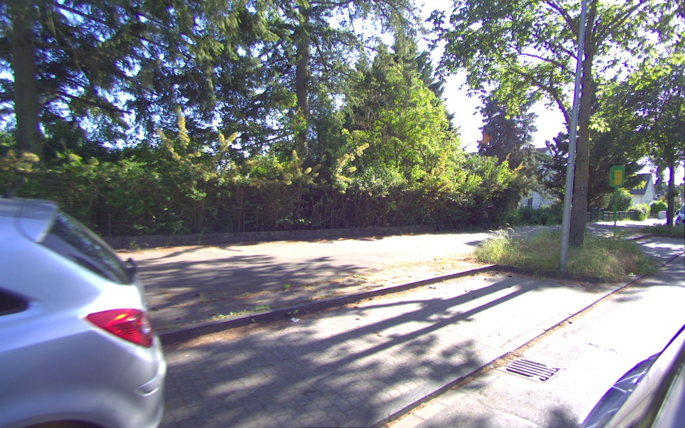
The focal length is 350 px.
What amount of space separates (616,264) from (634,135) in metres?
17.2

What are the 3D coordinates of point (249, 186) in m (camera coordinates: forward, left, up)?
(10.27, 2.58, 0.66)

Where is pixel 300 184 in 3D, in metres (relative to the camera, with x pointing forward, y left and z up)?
(10.44, 1.09, 0.73)

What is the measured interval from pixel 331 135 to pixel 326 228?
3.05 meters

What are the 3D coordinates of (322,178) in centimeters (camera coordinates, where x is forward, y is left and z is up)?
(1107, 48, 93)

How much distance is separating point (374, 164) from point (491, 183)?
707cm

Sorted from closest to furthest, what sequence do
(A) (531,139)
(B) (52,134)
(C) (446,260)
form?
(C) (446,260) < (B) (52,134) < (A) (531,139)

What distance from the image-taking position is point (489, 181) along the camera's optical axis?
58.1ft

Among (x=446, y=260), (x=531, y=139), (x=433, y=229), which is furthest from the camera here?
(x=531, y=139)

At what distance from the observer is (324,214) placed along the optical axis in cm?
1123

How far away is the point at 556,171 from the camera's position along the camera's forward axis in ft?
99.3

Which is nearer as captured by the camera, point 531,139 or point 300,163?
point 300,163

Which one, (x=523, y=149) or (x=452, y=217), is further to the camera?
(x=523, y=149)

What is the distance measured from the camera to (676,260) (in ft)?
35.3

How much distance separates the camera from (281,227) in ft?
33.8

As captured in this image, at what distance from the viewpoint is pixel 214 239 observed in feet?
28.7

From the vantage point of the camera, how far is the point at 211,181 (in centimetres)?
887

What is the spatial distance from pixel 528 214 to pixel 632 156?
949 cm

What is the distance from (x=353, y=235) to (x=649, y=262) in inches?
306

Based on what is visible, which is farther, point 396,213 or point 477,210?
point 477,210

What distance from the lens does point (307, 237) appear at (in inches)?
406

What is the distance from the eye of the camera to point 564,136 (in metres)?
30.3

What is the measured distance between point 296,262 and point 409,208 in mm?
7851
